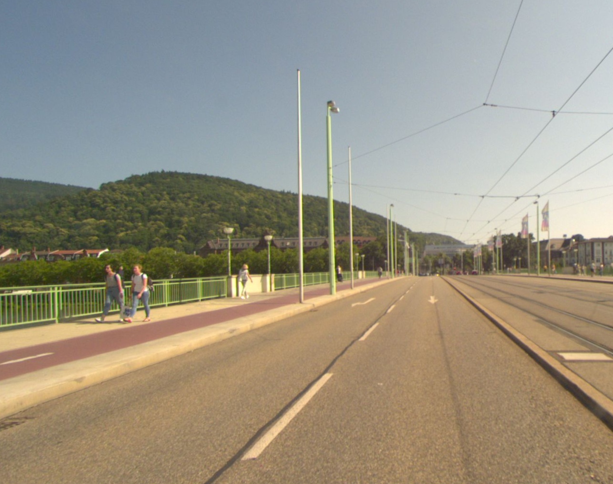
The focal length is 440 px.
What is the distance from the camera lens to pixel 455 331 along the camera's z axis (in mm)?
10200

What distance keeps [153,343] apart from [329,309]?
9.33 meters

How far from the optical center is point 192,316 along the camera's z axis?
15954mm

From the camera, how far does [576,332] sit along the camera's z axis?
27.6 ft

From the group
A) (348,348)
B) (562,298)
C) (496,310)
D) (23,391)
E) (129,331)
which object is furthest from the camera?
(562,298)

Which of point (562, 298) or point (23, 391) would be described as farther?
point (562, 298)

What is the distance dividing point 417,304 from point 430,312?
2938mm

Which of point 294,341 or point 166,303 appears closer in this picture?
point 294,341

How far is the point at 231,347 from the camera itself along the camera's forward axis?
416 inches

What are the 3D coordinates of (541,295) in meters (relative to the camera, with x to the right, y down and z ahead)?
(11.08, 2.52, 18.52)

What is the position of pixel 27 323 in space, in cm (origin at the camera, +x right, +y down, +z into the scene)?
(-660, 210, 1320)

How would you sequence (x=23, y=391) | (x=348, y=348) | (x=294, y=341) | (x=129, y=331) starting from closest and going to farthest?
(x=23, y=391), (x=348, y=348), (x=294, y=341), (x=129, y=331)

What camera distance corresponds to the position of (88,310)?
15.1 metres

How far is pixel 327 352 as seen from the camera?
9.06 m

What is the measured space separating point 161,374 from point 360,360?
11.0 ft

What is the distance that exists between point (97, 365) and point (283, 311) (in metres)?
8.84

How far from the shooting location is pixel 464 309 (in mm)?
15331

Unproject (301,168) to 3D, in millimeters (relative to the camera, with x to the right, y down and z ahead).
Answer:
(21, -3086, 19448)

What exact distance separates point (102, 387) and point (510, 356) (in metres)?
6.44

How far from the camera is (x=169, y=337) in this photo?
11481 millimetres

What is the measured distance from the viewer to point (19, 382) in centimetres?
761

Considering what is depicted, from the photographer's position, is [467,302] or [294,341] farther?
[467,302]

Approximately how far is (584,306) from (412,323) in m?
6.54
